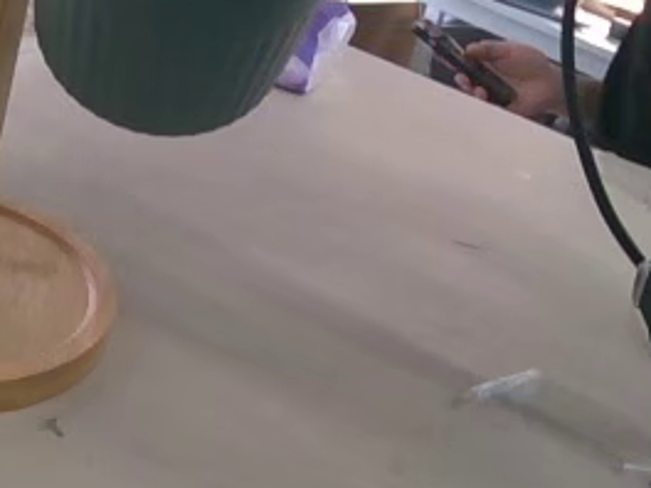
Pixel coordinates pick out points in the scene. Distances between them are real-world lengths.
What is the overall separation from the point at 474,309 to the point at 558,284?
3.07 inches

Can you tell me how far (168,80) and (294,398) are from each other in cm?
14.4

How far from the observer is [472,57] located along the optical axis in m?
1.043

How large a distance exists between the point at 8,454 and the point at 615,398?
26.1cm

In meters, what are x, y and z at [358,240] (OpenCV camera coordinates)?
(0.015, -0.002, 0.484)

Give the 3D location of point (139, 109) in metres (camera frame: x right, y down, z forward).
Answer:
(-0.050, -0.036, 0.256)

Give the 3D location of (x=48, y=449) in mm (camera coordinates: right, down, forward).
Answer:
(-80, 59, 274)

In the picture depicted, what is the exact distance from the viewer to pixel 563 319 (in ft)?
1.570

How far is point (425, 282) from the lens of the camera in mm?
465

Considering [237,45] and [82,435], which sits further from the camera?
[82,435]

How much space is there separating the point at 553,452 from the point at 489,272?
147 millimetres

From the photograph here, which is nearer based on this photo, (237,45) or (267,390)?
(237,45)

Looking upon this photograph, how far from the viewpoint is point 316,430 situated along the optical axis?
1.088 ft

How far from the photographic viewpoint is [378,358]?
0.388 metres

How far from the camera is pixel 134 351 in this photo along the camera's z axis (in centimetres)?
33.4

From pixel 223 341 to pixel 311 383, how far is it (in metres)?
0.036

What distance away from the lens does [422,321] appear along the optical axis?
42.8 centimetres

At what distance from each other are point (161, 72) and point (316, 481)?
141 millimetres

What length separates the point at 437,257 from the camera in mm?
498

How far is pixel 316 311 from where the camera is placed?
0.405 metres
